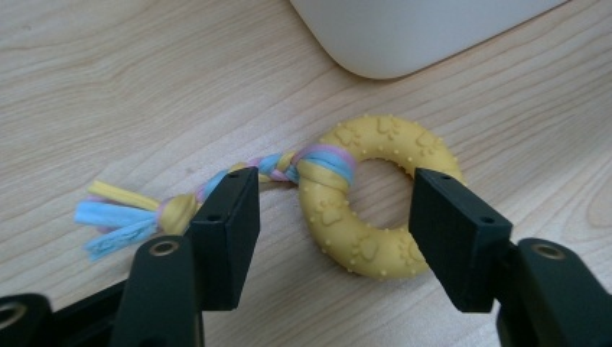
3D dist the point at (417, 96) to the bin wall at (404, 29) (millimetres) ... 43
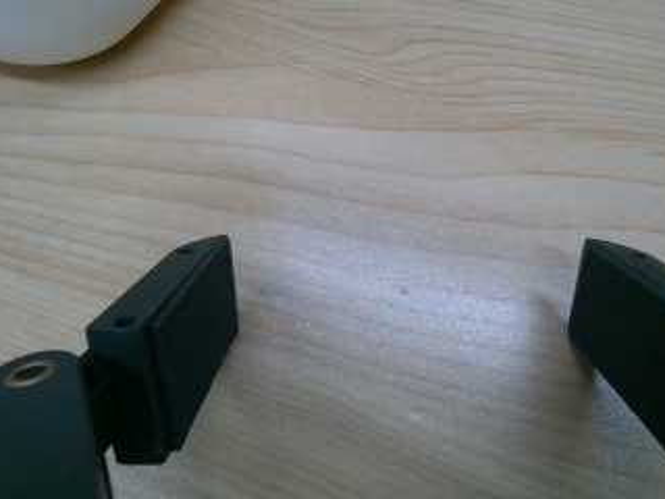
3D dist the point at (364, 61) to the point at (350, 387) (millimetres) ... 105
